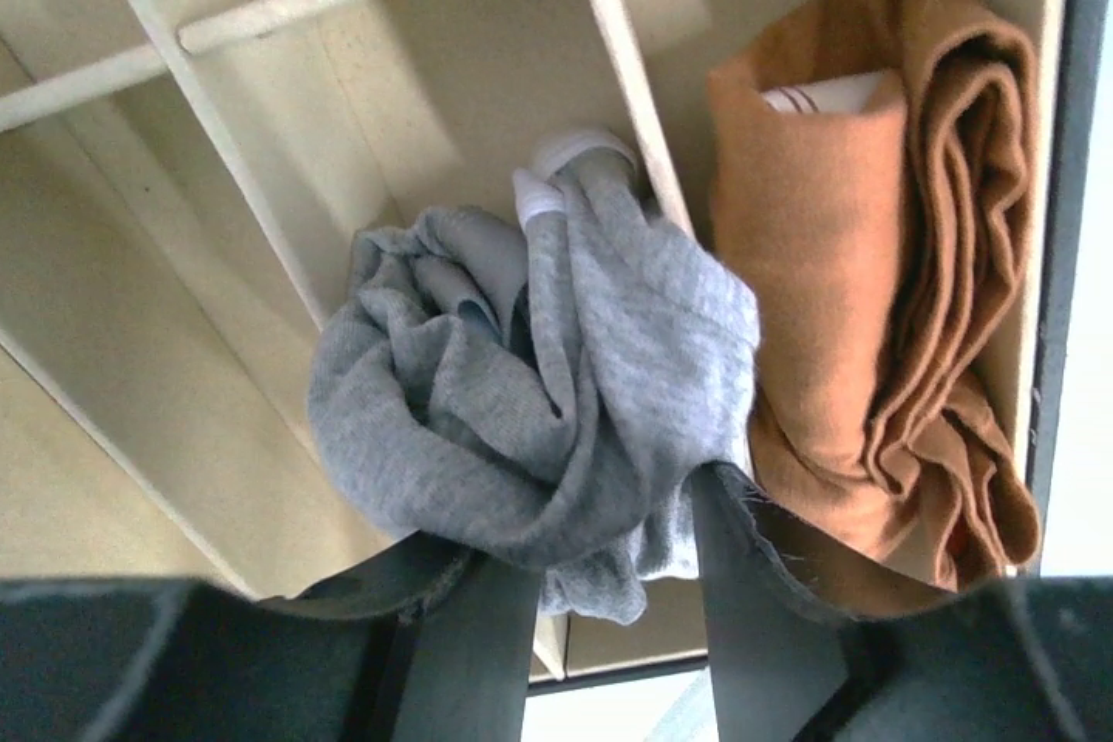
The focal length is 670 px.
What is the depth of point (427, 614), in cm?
6.8
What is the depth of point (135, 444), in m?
0.133
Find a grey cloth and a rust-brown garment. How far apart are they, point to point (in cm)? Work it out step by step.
Grey cloth: pixel (506, 455), depth ≈ 10.0 cm
Rust-brown garment: pixel (875, 200), depth ≈ 9.6 cm
Gap across the image ≈ 6.6 cm
Depth gap = 10.0 - 9.6 = 0.4 cm
Distance = sqrt(gap across the image^2 + depth gap^2) = sqrt(6.6^2 + 0.4^2) = 6.6 cm
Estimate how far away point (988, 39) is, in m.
0.089
